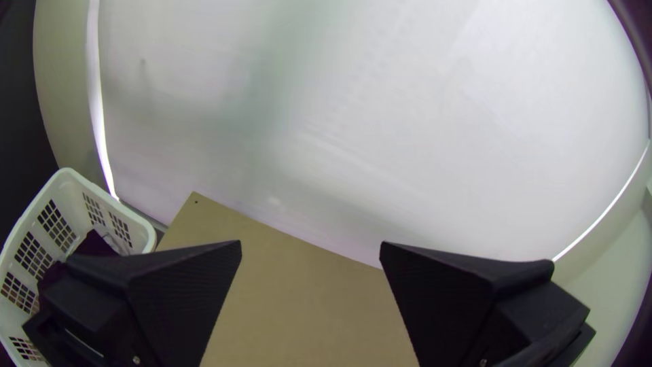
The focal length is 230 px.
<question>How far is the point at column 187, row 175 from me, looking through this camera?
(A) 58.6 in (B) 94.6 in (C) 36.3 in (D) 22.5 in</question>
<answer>D</answer>
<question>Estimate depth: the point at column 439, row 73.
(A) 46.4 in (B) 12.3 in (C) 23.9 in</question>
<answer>B</answer>
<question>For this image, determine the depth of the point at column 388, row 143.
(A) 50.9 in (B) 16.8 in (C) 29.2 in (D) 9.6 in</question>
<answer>B</answer>
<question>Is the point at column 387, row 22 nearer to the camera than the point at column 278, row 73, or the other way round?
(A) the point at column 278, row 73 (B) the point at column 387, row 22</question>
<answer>B</answer>
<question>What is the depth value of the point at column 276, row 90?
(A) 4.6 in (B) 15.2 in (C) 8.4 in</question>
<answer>B</answer>
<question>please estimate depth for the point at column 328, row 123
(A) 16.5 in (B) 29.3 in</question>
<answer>A</answer>
